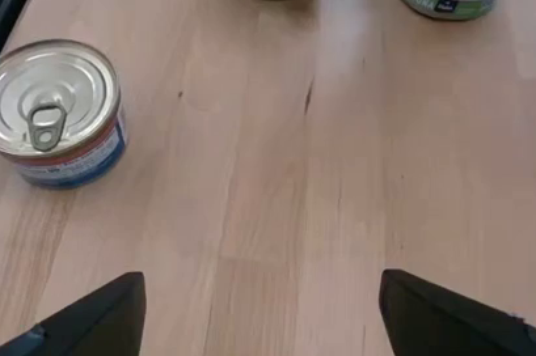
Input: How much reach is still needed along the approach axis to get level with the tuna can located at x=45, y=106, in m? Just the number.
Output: 0.156
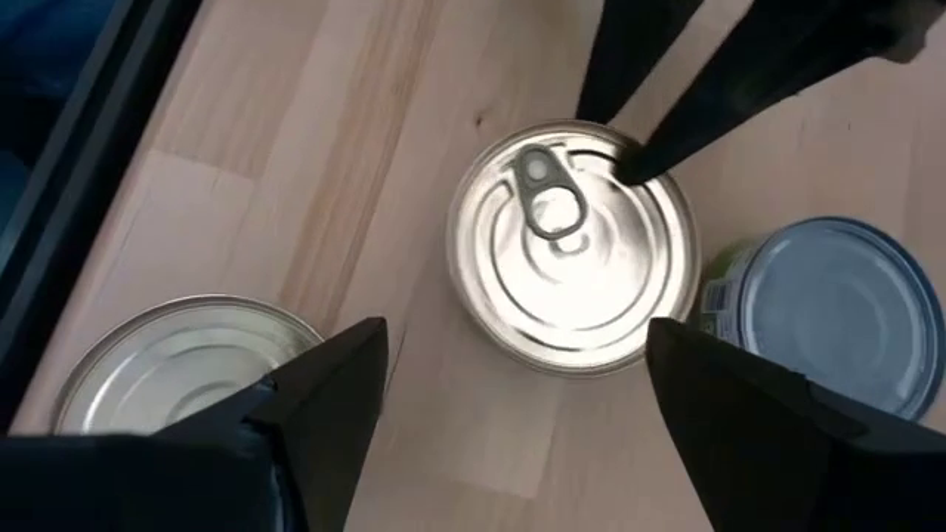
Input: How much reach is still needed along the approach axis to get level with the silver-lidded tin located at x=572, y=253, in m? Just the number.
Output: 0.059
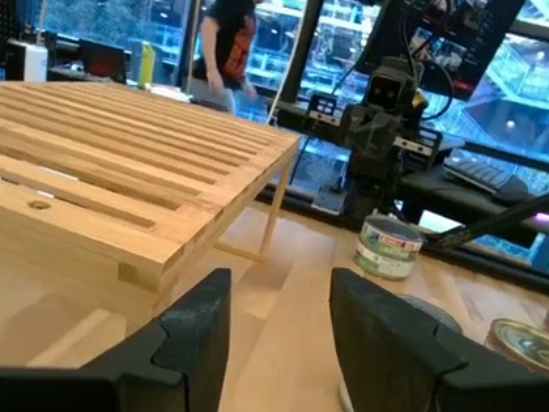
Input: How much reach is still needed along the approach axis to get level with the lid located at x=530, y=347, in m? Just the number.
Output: 0.249
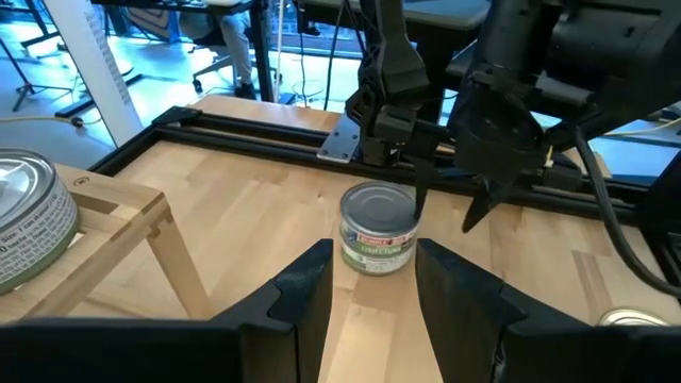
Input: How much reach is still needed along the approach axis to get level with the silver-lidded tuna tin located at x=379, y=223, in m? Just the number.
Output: 0.207
